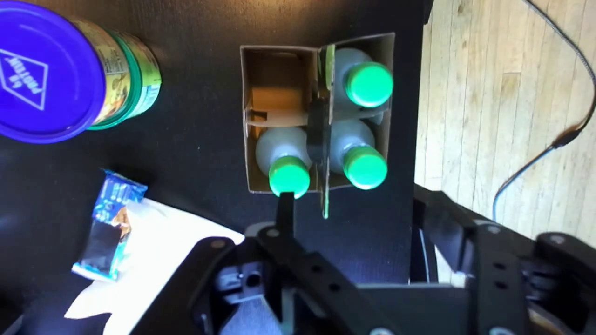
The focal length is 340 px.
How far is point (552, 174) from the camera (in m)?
1.28
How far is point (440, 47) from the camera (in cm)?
111.5
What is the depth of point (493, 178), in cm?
126.0
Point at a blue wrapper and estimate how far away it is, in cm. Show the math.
Position in the image: (109, 223)
Edges: (92, 222), (129, 234)
Size in the image = √((129 − 92)² + (234 − 222)²) = 39 px
True size ≈ 4.1 cm
Depth = focal length × true size ÷ size in the image = 340 × 4.1 ÷ 39 = 35.7 cm
